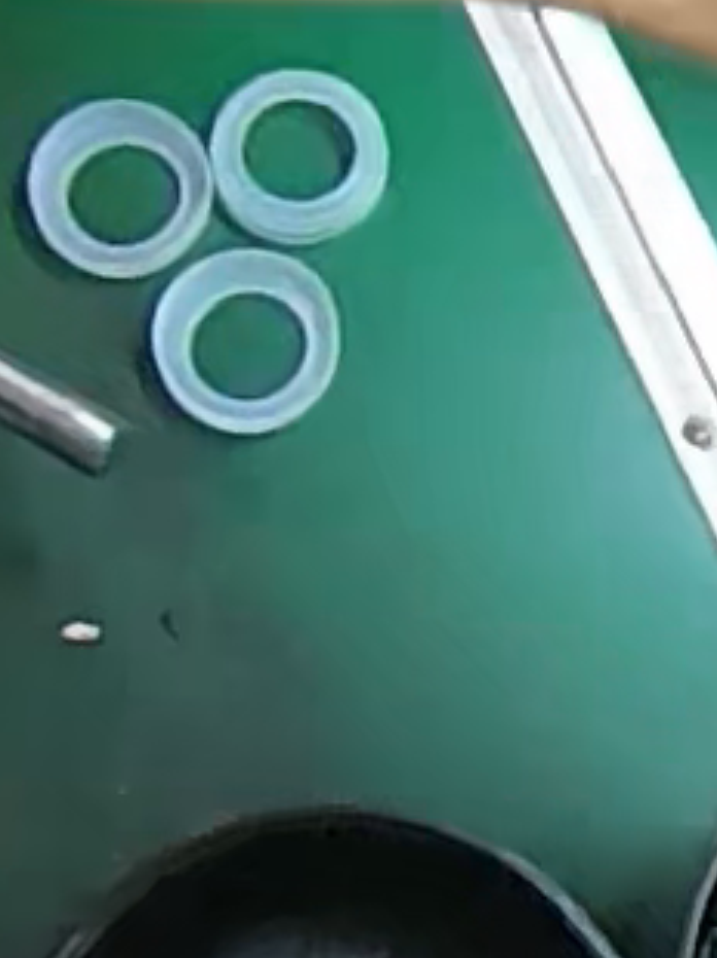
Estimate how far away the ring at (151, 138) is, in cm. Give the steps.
Opposite edges: (25, 189), (214, 189)
True size ≈ 6.1 cm
Apparent size = 214 − 25 = 189 px
Focal length ≈ 1740 px
Depth = focal length × true size / apparent size = 1740 × 6.1 / 189 = 56.2 cm
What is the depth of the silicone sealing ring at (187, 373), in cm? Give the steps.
Opposite edges: (148, 341), (342, 343)
True size ≈ 6.1 cm
Apparent size = √((342 − 148)² + (343 − 341)²) = 194 px
Depth = focal length × true size / apparent size = 1740 × 6.1 / 194 = 54.7 cm
